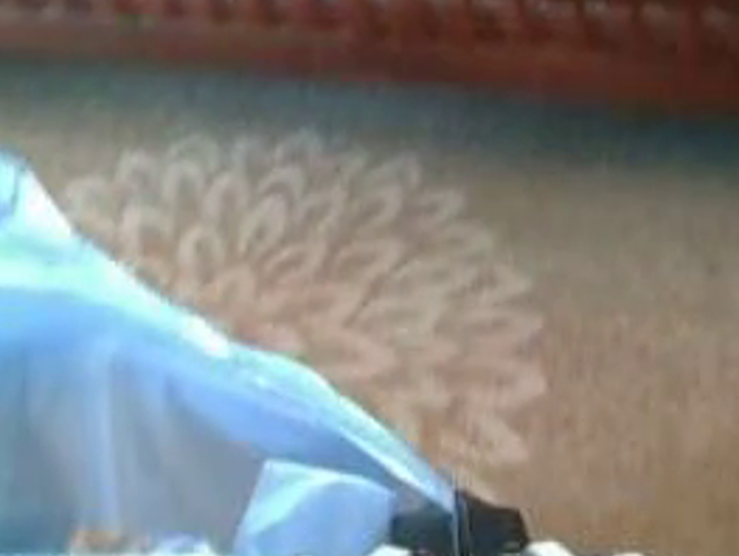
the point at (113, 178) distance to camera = 77.2 cm
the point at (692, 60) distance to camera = 62.8 cm
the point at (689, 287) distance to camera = 64.0 cm
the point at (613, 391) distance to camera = 57.5 cm
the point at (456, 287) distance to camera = 65.3 cm
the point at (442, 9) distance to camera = 65.4 cm
